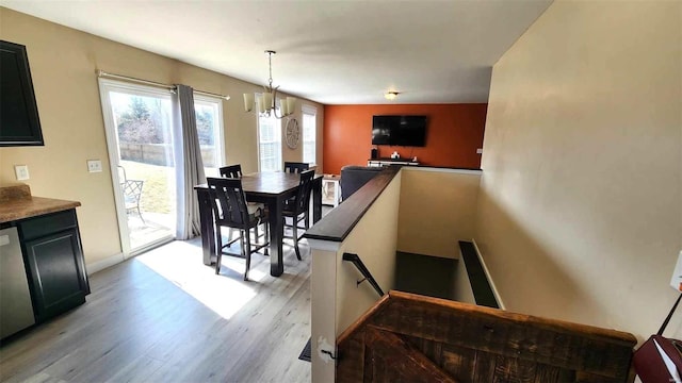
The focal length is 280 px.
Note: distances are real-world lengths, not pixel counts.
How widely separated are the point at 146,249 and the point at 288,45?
297cm

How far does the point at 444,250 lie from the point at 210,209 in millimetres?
3195

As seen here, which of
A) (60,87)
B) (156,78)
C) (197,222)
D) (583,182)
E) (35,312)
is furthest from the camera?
(197,222)

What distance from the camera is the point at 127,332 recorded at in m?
2.11

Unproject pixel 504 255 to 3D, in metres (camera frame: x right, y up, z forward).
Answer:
(1.40, -0.55, 2.41)

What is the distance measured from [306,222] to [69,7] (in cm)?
295

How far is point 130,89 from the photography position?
3182mm

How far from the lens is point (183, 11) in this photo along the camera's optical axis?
6.82ft

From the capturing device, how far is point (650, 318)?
911 millimetres

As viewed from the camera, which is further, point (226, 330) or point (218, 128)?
point (218, 128)

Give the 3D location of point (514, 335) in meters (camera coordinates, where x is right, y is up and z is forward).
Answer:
(0.61, -0.51, 0.99)

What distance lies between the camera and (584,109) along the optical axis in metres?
1.36

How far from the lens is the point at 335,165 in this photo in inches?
344

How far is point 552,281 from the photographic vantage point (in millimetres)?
1542

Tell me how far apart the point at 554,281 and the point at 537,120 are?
3.53 ft

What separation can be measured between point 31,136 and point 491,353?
143 inches

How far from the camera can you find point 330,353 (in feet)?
4.29

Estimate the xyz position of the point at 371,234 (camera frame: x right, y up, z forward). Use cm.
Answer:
(22, -32, 207)

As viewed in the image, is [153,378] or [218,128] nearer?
[153,378]

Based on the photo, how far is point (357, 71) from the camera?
3.96 meters

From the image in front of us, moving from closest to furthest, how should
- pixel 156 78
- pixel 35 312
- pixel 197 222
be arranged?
pixel 35 312, pixel 156 78, pixel 197 222

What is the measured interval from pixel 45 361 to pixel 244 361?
1281 mm

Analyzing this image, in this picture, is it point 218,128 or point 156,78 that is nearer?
point 156,78
